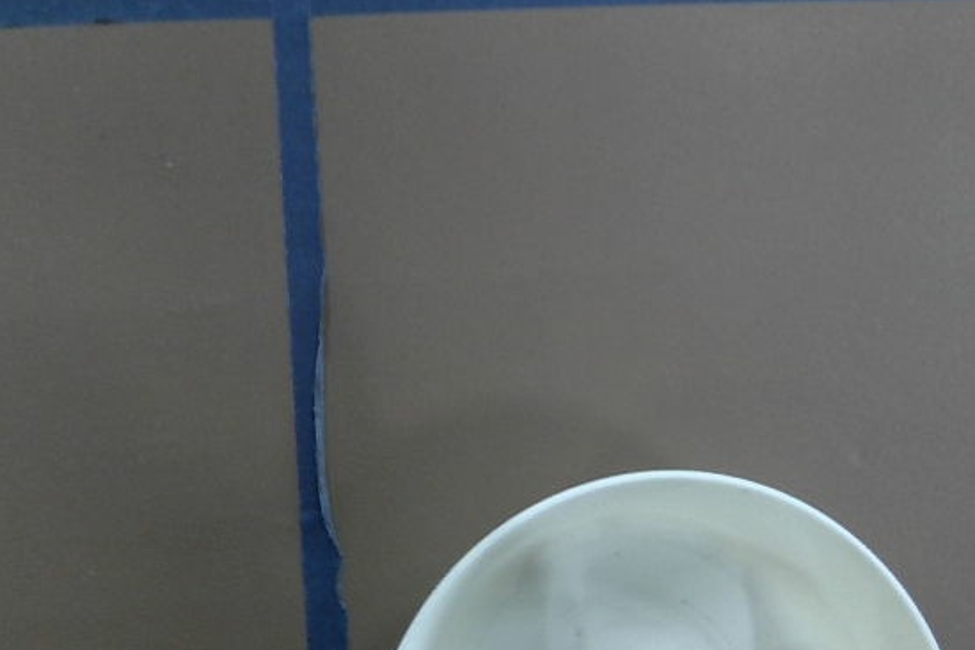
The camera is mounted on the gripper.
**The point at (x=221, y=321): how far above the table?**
0 mm

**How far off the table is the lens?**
213 mm

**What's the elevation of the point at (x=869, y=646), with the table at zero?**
20 mm

